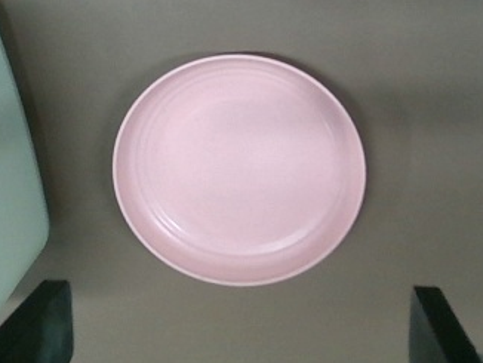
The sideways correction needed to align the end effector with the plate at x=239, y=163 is 0.02 m to the left.
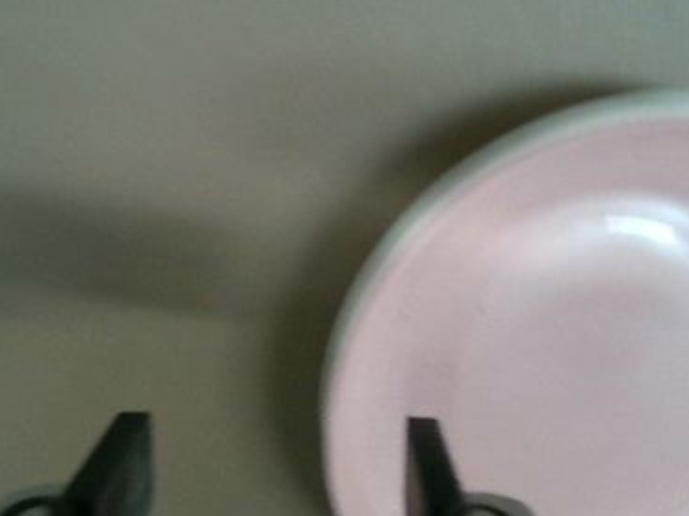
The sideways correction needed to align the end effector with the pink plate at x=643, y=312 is 0.11 m to the right.
